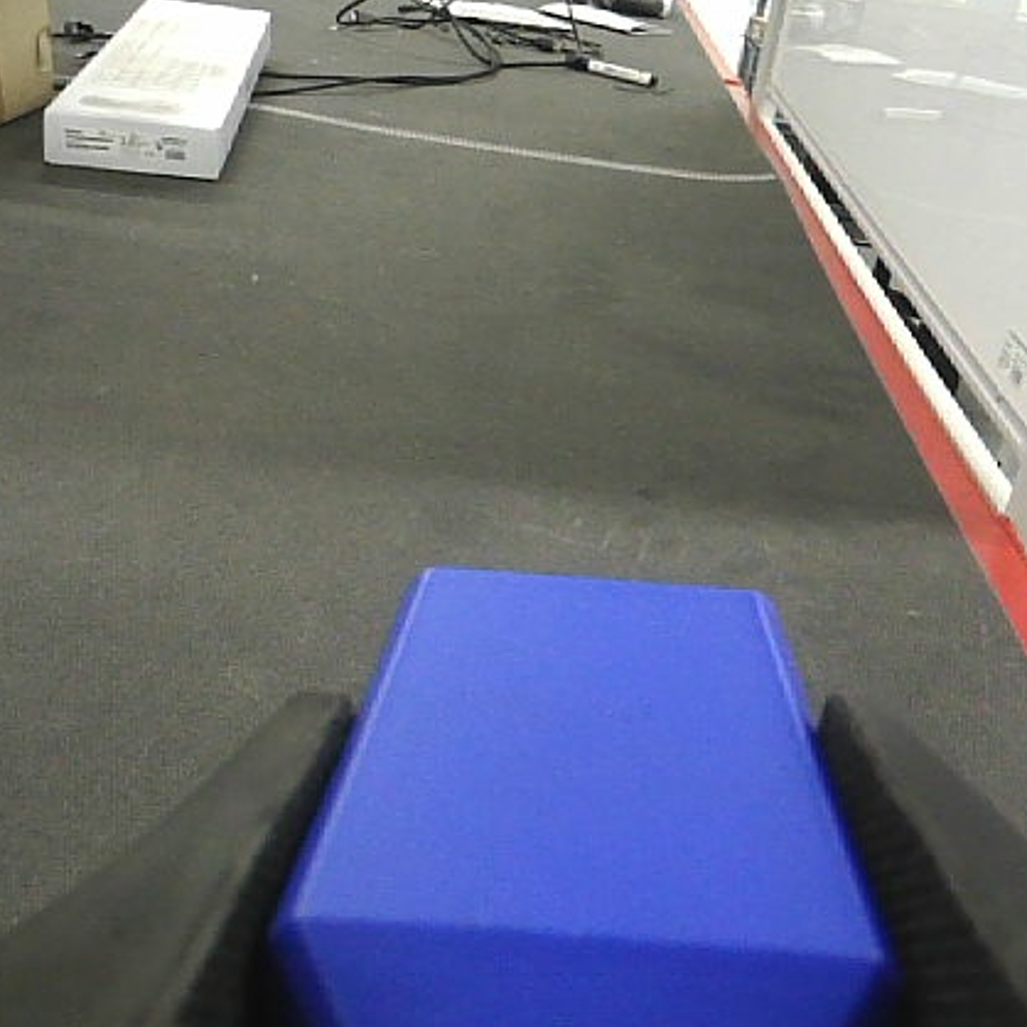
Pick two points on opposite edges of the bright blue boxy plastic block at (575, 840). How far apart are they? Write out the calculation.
True span ≈ 4.2 cm
Edges: (308, 840), (843, 840)
Apparent span = 843 − 308 = 535 px
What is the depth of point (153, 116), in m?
1.037
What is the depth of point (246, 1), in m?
1.877
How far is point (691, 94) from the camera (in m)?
1.699
